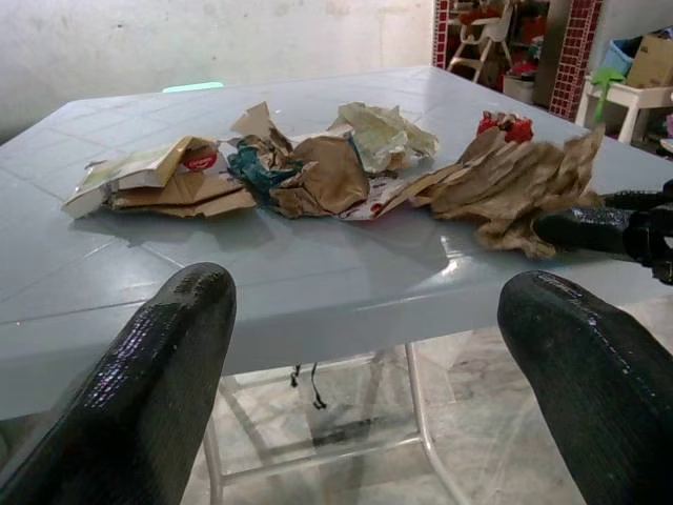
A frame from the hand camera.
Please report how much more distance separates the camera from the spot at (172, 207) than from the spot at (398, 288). 9.5 centimeters
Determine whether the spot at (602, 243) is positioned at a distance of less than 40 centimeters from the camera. yep
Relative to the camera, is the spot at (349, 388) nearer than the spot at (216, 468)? nope
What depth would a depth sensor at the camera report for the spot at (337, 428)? 99.6 centimeters
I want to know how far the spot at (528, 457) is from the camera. 90.8 centimeters
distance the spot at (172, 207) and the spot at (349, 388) 85.6 centimeters
